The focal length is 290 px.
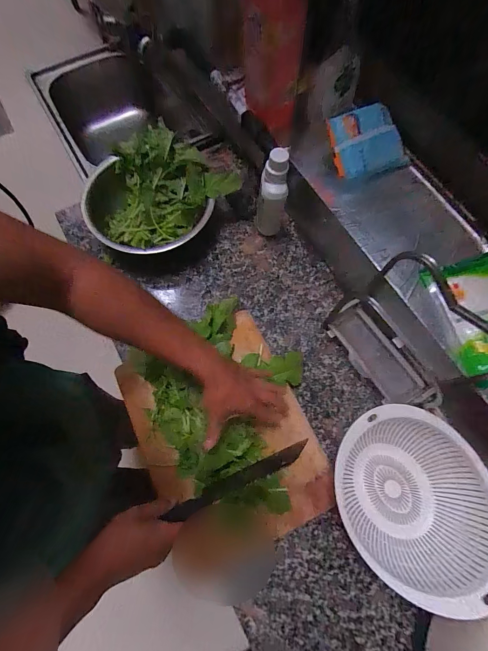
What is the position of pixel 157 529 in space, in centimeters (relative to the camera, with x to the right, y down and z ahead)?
(-10.5, 24.6, 33.4)

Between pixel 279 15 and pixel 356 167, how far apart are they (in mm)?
262

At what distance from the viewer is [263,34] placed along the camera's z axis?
0.536m

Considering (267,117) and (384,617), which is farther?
(267,117)

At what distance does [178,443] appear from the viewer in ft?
1.588

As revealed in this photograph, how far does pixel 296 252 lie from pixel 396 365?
31.9 cm

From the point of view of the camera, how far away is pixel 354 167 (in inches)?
22.65

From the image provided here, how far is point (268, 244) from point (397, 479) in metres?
0.535

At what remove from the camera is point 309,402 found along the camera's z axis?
1.868ft

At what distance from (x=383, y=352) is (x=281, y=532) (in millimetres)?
380

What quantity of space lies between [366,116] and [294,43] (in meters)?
0.167

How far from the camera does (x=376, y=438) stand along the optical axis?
52.7 centimetres

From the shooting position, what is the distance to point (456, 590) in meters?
0.399

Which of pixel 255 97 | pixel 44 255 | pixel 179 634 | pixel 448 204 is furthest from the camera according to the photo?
pixel 179 634

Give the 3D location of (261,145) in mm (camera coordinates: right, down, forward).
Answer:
(37, -394, 672)

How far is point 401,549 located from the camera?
0.463 m

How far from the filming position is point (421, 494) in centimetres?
49.7

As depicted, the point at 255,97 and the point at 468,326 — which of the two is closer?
the point at 468,326

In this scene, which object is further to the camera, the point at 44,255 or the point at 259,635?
the point at 259,635

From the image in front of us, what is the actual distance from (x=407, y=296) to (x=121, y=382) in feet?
1.777

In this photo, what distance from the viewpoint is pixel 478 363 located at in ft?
1.528

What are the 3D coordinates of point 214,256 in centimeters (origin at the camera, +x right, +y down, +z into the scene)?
(-6.9, -15.2, 67.1)

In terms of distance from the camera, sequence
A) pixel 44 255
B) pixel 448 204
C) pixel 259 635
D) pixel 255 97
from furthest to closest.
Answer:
pixel 255 97 > pixel 448 204 > pixel 259 635 > pixel 44 255
